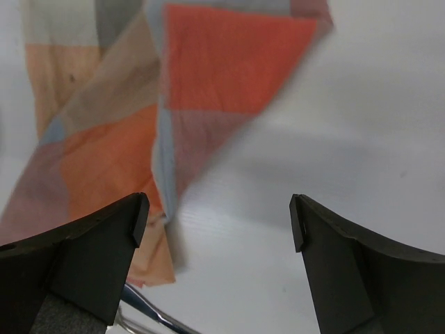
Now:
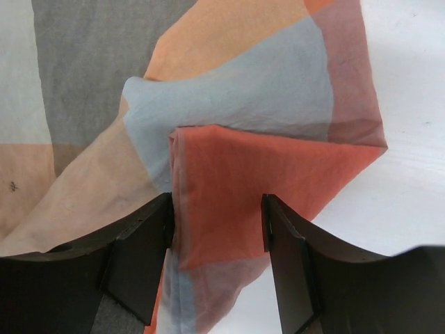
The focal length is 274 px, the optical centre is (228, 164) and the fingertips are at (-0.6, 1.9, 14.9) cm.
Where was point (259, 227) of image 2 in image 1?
[231, 88]
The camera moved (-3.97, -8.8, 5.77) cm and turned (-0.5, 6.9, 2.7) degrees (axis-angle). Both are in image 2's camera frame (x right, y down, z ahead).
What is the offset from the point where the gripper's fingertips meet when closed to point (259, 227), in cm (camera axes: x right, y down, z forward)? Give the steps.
In image 1: (231, 88)
Lens distortion: small
Corrected for the turn = (231, 88) rotated by (0.5, -6.9, -2.7) degrees = (194, 86)
Disparity in y = 86 - 227 = -141 px
Pixels from centre = 86 - 164 = -78 px
Depth = (focal length × move down - pixels from centre × move ahead) / disparity = (274 × (-8.8) - (-78) × 5.77) / (-141) = (-2411.2 - (-450.06)) / (-141) = -1961.14 / (-141) = 13.9 cm
Right of the camera = (x - centre x) × depth / focal length = (259 - 228) × 13.9 / 274 = 1.6 cm
Down from the camera = (y - centre y) × depth / focal length = (227 - 164) × 13.9 / 274 = 3.2 cm
From the fingertips = (right, down, depth) - fingertips = (1.6, 3.2, 13.9) - (-0.6, 1.9, 14.9) = (2.2, 1.3, -1.0) cm
Would the fingertips close on that exact spot? maybe
